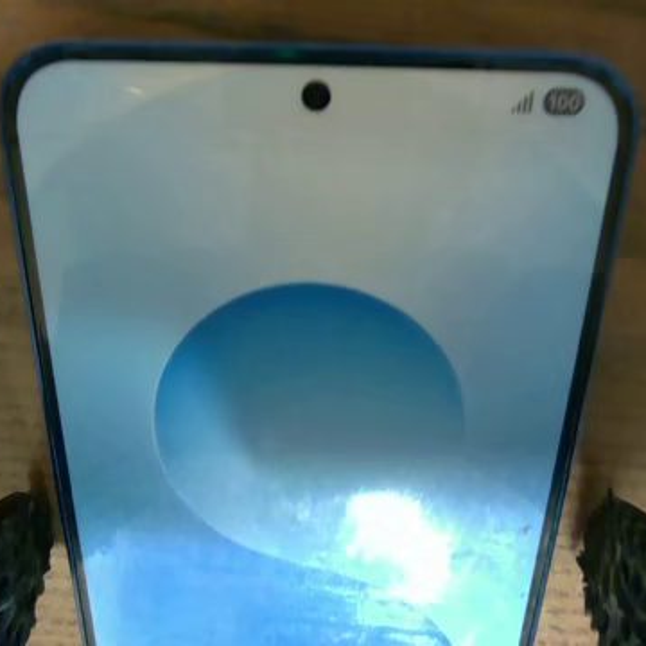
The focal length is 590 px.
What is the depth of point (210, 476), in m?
0.091
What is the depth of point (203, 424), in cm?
8.8
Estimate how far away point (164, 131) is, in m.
0.074
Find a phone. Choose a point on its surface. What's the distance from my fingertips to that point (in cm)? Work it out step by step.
Where the fingertips would meet: pixel (315, 530), depth ≈ 9.5 cm
Phone: pixel (320, 216), depth ≈ 7.7 cm
Forward = object depth - fingertip depth = 7.7 - 9.5 = -1.8 cm
Right of the fingertips ≈ 0.1 cm
Down from the fingertips ≈ -4.8 cm
Distance = √(forward² + right² + down²) = √((-1.8)² + 0.1² + (-4.8)²) = 5.1 cm
